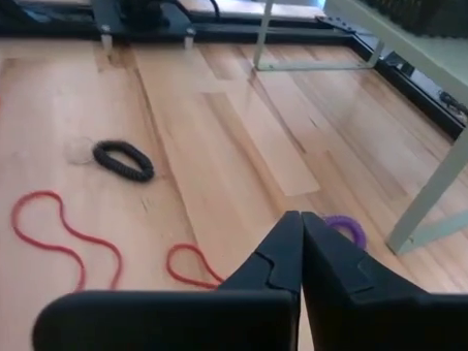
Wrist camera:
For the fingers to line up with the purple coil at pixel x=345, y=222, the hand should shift 5.4 cm to the right.
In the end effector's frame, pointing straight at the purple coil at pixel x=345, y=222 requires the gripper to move down.
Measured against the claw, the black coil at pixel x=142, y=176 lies left.
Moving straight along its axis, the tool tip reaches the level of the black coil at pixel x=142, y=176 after 17.2 cm.
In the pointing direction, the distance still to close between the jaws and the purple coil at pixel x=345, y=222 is 16.8 cm.
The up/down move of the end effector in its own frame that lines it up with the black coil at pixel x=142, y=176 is 5.3 cm down.
